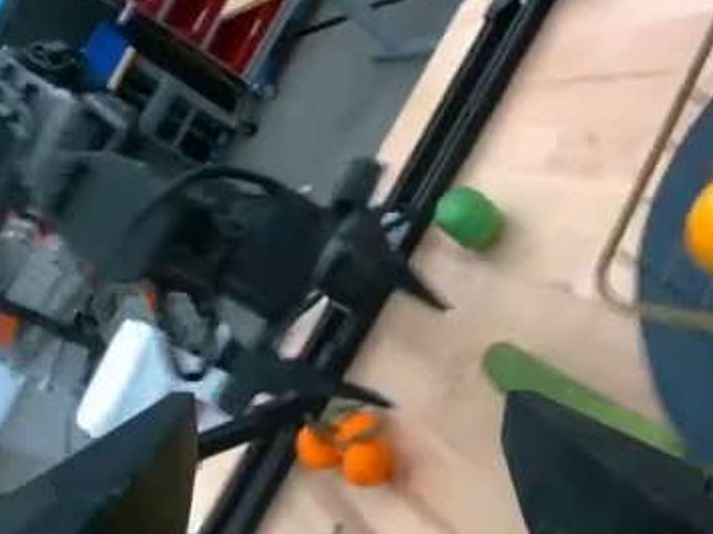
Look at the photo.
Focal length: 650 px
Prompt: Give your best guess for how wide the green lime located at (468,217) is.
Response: Probably around 0.058 metres.

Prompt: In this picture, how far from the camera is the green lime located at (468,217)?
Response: I'd say 0.542 metres.

